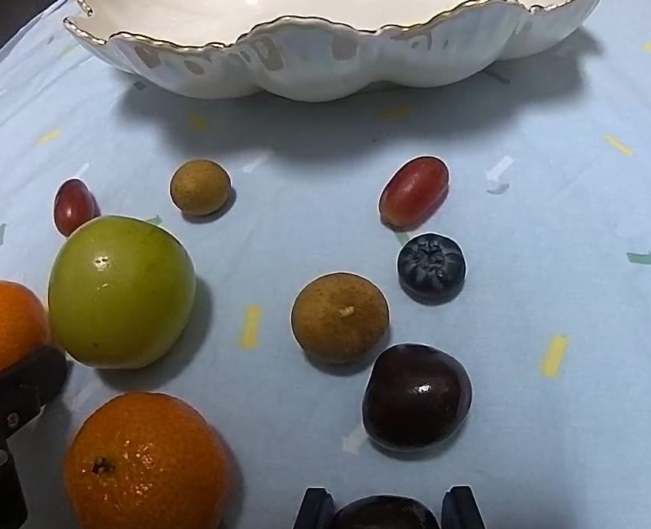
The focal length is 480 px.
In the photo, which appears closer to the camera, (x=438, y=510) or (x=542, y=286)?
(x=438, y=510)

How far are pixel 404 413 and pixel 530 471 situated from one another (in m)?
0.043

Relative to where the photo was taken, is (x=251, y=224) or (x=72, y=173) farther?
(x=72, y=173)

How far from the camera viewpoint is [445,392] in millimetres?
113

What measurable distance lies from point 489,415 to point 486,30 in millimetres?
129

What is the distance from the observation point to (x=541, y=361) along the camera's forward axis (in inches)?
5.24

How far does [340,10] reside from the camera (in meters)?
0.263

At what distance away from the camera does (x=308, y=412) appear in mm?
136

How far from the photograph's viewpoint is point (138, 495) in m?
0.097

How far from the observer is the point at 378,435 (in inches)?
4.64

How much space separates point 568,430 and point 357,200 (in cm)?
11.0

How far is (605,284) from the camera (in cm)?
14.4

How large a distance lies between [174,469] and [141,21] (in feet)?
0.829

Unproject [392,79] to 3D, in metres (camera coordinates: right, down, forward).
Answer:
(0.025, -0.077, 0.185)

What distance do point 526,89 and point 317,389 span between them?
17.2cm

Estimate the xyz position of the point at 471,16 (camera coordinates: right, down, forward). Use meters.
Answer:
(0.043, -0.084, 0.136)

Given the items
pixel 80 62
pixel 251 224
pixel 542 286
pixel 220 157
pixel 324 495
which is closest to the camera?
pixel 324 495

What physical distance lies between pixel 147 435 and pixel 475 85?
20.1 cm

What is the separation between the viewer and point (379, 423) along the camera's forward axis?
0.117m

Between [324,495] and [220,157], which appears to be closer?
[324,495]

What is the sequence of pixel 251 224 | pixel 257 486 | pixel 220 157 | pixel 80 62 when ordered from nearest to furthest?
1. pixel 257 486
2. pixel 251 224
3. pixel 220 157
4. pixel 80 62

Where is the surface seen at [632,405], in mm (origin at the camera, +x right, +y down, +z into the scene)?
(94, 39, 120)

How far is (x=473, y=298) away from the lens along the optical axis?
14.9 centimetres
